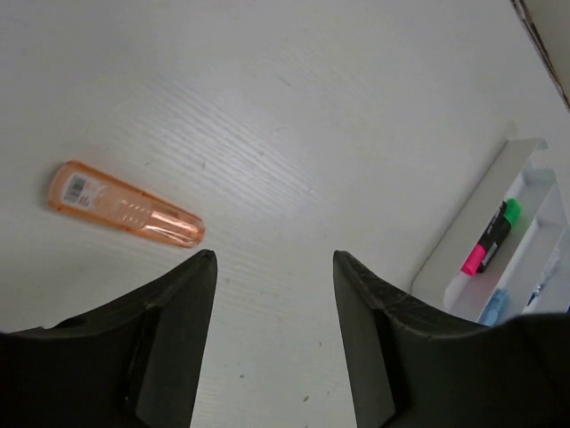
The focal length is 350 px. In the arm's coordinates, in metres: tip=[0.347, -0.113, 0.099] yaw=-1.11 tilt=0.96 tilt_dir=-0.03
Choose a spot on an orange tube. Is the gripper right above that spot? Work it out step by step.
Orange tube: pixel (85, 193)
Spot straight below the gripper: (202, 236)
Offset right in the image ≈ -0.064 m
Offset up in the image ≈ 0.028 m
Image right, in the arm's axes = (cos(yaw), sin(yaw)) = (cos(-1.11), sin(-1.11)) = (0.445, -0.896)
Image up, in the arm's axes = (-sin(yaw), cos(yaw)) = (0.896, 0.445)
Move = offset right * image right + offset up * image up = -0.064 * (0.445, -0.896) + 0.028 * (0.896, 0.445) = (-0.003, 0.070) m
Target = tip + move = (0.347, -0.113) + (-0.003, 0.070) = (0.344, -0.043) m
Distance to move = sqrt((-0.003)^2 + 0.070^2) = 0.070 m
Lined up (within 0.02 m)? 0.070 >= 0.02, so no
